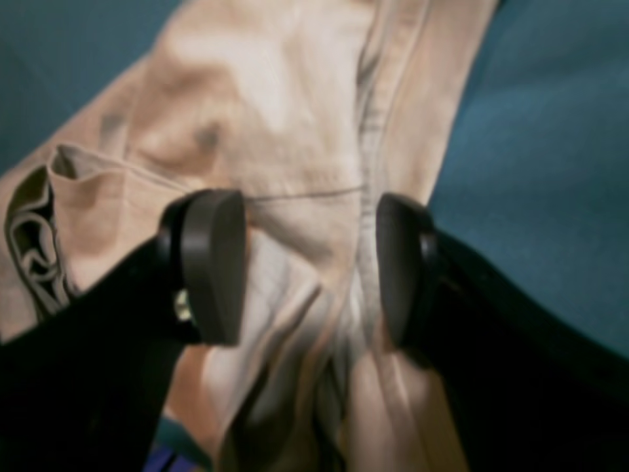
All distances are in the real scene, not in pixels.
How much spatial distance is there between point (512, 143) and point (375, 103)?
3.6 centimetres

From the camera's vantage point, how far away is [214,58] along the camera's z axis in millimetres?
110

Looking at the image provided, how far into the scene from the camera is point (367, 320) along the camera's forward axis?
0.336 ft

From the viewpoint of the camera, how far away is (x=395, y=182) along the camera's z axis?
9.7 cm

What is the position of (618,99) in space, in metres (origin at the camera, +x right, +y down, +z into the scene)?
(0.065, -0.029, 0.077)

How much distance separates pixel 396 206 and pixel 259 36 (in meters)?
0.066

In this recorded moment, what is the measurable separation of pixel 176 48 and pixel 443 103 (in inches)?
3.33

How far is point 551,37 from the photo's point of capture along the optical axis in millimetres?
82

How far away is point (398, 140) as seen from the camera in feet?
0.315

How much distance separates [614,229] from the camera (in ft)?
0.265

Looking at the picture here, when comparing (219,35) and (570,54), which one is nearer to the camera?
(570,54)

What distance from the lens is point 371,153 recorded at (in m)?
0.099

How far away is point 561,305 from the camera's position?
8.8cm

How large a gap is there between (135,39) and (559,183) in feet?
0.627

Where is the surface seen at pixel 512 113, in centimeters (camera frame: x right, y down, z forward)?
(4.8, -3.0, 8.8)

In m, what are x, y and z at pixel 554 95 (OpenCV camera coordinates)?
(0.055, -0.032, 0.083)

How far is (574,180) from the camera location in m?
0.083

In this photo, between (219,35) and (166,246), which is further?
(219,35)

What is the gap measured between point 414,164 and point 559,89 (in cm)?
3.5
